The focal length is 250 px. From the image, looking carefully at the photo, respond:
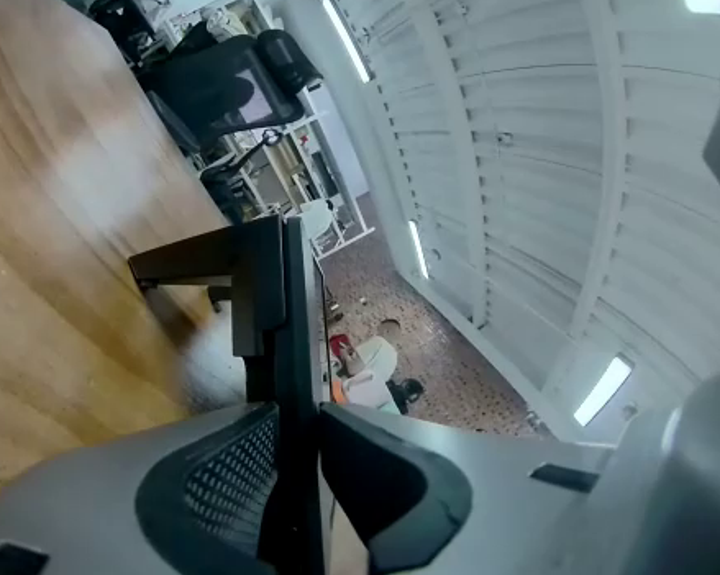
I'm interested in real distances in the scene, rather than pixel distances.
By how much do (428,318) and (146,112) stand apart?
4.59m

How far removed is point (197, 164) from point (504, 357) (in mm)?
4819

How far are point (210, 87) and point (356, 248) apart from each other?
5.61 m

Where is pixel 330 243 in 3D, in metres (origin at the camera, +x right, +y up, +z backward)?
(-0.487, 0.752, -4.129)

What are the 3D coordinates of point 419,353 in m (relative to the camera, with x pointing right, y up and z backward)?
(0.962, -1.050, -4.011)

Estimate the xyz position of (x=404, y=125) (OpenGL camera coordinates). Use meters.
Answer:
(0.718, 2.287, -3.185)

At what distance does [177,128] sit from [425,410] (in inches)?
150.72

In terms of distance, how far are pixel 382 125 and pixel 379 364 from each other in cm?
342.7

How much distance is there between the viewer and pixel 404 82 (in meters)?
2.58

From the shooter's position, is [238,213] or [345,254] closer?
[238,213]

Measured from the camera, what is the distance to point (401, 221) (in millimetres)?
4720

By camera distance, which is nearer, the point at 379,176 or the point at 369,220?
the point at 379,176

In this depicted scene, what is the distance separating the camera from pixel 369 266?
5.86 meters

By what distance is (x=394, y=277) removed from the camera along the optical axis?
5435 mm

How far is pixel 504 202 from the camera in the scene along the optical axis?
2498 millimetres

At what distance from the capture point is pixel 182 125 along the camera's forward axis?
0.44m

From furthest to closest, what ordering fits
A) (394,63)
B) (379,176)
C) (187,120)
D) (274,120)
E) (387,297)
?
1. (387,297)
2. (379,176)
3. (394,63)
4. (274,120)
5. (187,120)

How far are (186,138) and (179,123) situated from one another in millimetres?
41

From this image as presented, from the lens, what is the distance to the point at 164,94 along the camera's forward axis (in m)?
0.53

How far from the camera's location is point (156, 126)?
0.21 metres

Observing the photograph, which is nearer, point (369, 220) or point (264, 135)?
point (264, 135)

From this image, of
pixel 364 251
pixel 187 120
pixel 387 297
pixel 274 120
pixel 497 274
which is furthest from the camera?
pixel 364 251

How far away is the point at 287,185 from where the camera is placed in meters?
3.14
